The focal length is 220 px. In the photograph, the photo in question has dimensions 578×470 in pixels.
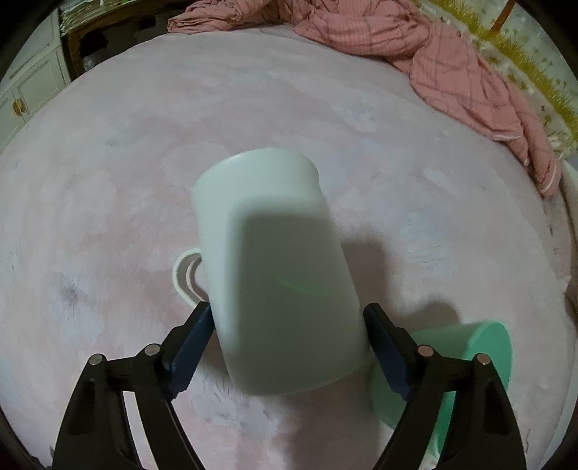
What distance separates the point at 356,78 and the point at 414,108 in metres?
0.131

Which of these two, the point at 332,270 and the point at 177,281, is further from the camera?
the point at 177,281

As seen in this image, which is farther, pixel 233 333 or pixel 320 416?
pixel 320 416

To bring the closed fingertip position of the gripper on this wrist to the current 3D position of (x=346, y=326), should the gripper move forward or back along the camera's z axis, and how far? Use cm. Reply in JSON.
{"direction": "back", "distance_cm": 4.1}

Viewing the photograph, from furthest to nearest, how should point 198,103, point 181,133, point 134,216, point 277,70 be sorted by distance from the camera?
point 277,70 → point 198,103 → point 181,133 → point 134,216

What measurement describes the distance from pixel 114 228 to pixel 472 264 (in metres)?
0.369

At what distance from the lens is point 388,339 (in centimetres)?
7.9

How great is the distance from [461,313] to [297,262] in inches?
7.94

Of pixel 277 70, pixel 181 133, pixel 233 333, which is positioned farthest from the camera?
pixel 277 70

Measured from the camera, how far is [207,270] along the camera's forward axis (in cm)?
10.0

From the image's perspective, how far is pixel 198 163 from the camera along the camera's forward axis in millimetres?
183

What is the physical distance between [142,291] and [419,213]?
0.867 ft

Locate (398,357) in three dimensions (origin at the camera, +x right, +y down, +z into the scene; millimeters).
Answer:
(42, 43, 69)

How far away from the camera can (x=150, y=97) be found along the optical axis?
0.736 ft

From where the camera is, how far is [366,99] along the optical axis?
29.3cm

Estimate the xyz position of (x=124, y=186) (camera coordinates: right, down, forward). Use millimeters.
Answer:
(-155, -53, 161)

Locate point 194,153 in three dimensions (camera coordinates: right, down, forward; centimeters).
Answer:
(-9.2, -8.7, 18.8)

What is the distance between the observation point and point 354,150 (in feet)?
0.741

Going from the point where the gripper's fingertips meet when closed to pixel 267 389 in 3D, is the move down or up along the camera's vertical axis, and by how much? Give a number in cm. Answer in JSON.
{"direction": "down", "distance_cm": 2.3}

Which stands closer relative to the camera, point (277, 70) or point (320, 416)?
point (320, 416)

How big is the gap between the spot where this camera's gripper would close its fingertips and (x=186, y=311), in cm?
7.1

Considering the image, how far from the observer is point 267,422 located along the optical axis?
0.363 feet

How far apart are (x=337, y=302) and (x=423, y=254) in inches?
5.77

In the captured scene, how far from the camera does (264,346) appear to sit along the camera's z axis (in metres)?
0.080

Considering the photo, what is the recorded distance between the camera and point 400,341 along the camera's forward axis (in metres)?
0.076

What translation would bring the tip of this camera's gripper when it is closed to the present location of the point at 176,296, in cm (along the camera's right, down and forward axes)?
(-7.8, 0.0, 0.6)

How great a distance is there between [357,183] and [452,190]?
162 millimetres
